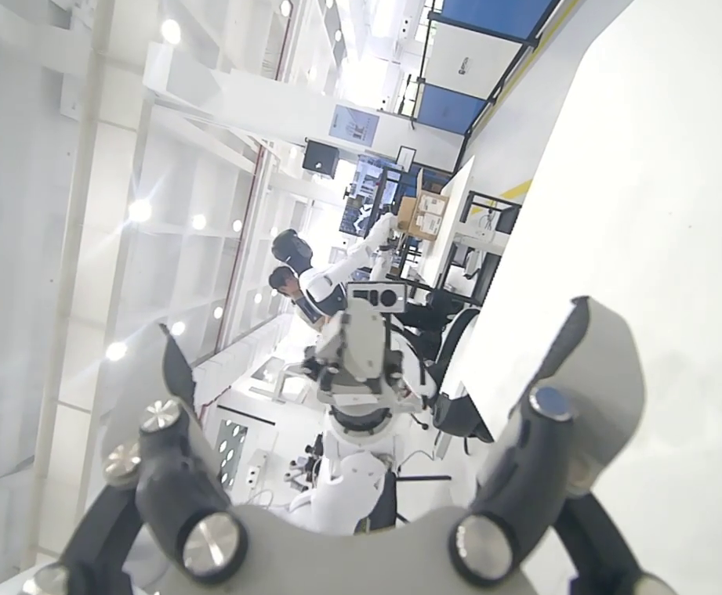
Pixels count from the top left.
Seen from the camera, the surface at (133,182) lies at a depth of 4.00 m.
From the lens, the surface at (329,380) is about 0.28 m away.
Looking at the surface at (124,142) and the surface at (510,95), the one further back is the surface at (124,142).
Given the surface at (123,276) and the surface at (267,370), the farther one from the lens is the surface at (267,370).
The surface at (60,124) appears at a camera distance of 3.67 m.
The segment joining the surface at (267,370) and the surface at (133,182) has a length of 3.77 m.
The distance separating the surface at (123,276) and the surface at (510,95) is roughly 4.58 m.
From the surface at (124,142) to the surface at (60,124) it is 0.56 m.
